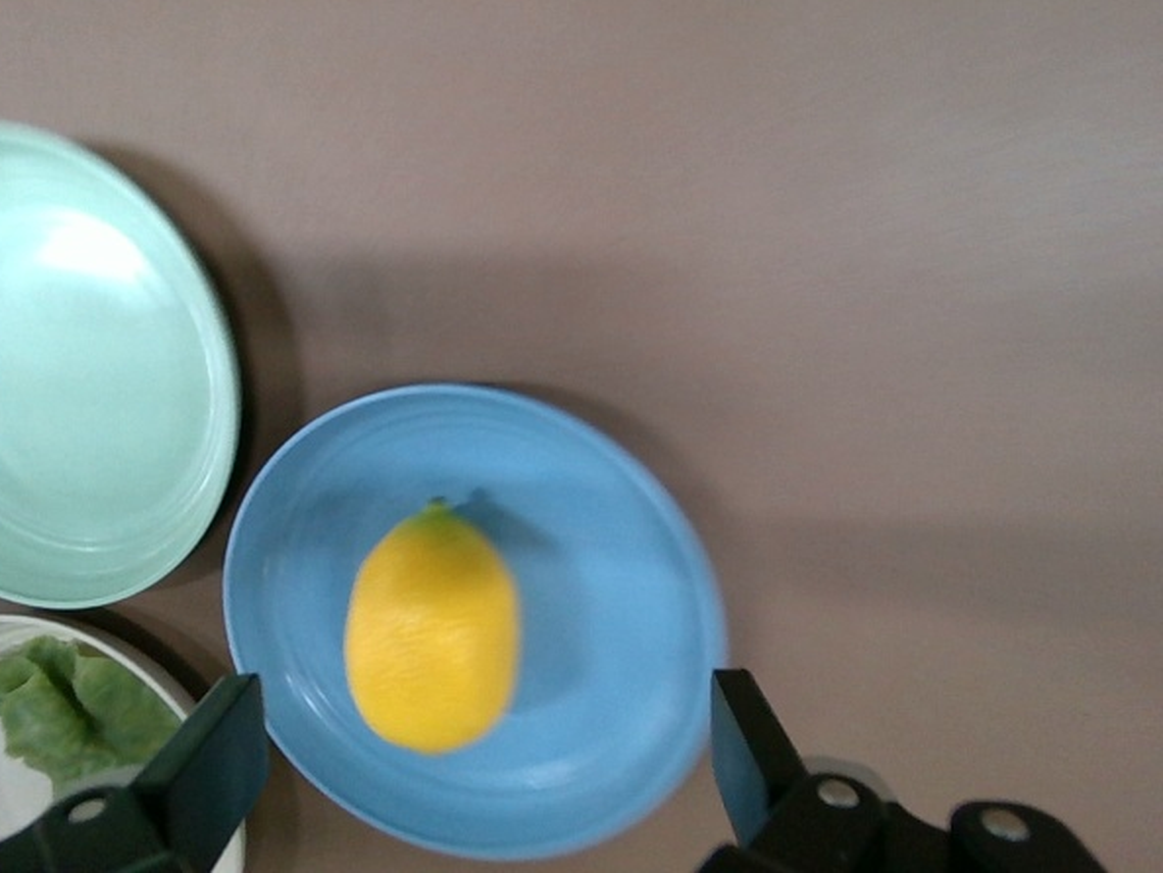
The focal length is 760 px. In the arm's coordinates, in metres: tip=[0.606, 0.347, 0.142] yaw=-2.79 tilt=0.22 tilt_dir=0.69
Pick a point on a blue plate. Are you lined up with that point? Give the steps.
Blue plate: pixel (595, 518)
Going straight down, the gripper lands at: (577, 502)
Error right in the picture ~ 0.006 m
Error up in the picture ~ -0.006 m
Picture right, in the arm's axes = (cos(yaw), sin(yaw)) = (cos(-2.79), sin(-2.79)) = (-0.939, -0.344)
Picture up, in the arm's axes = (-sin(yaw), cos(yaw)) = (0.344, -0.939)
Move = error right * picture right + error up * picture up = 0.006 * (-0.939, -0.344) + (-0.006) * (0.344, -0.939) = (-0.008, 0.004) m
Goal = tip + move = (0.606, 0.347) + (-0.008, 0.004) = (0.598, 0.351) m
Distance to move = sqrt((-0.008)**2 + 0.004**2) = 0.009 m
Lined up (within 0.02 m)? 0.009 < 0.02, so yes
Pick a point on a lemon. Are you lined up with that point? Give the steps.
Lemon: pixel (430, 628)
Going straight down, the gripper lands at: (577, 502)
Error right in the picture ~ -0.044 m
Error up in the picture ~ -0.032 m
Picture right, in the arm's axes = (cos(yaw), sin(yaw)) = (cos(-2.79), sin(-2.79)) = (-0.939, -0.344)
Picture up, in the arm's axes = (-sin(yaw), cos(yaw)) = (0.344, -0.939)
Move = error right * picture right + error up * picture up = -0.044 * (-0.939, -0.344) + (-0.032) * (0.344, -0.939) = (0.030, 0.045) m
Goal = tip + move = (0.606, 0.347) + (0.030, 0.045) = (0.636, 0.392) m
Distance to move = sqrt(0.030**2 + 0.045**2) = 0.054 m
Lined up (within 0.02 m)? 0.054 >= 0.02, so no
